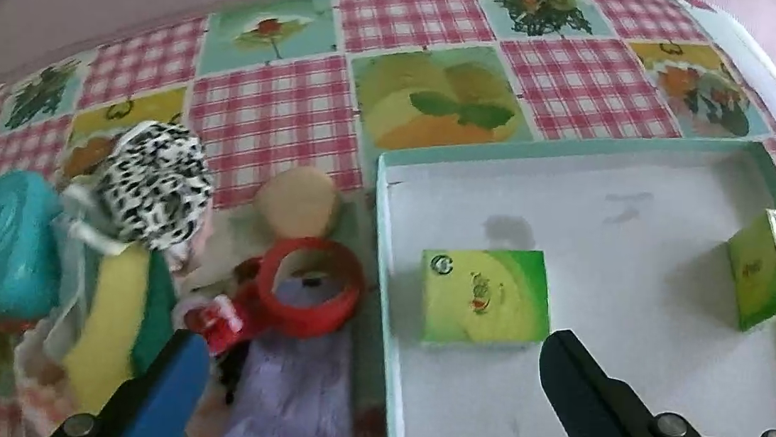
Question: From what you can see, is the round beige puff too wide to fit between fingers opened to 1 inch?
Answer: yes

Question: Take the round beige puff as the reference point: in the frame, is the lilac cloth seen at (296, 401) up or down from it?
Answer: down

